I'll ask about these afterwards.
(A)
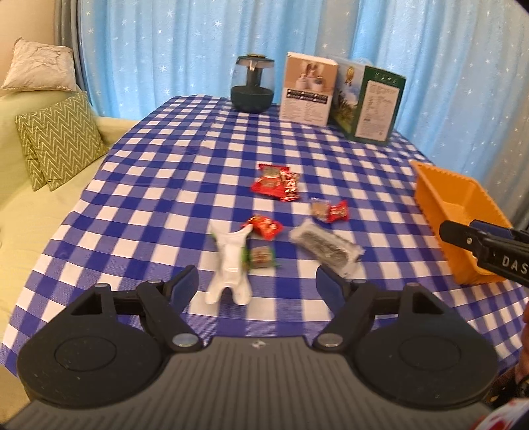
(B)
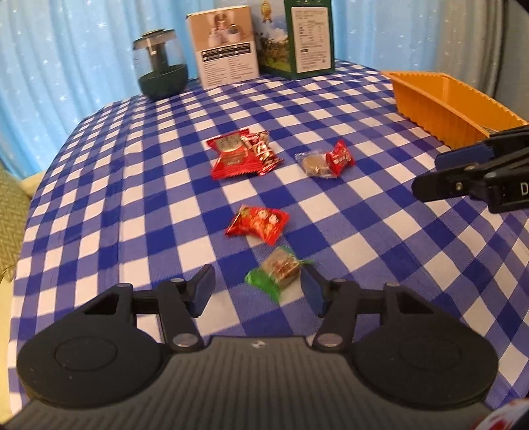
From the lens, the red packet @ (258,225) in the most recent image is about 18.3 centimetres away.
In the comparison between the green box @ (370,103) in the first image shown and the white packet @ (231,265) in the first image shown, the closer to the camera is the white packet.
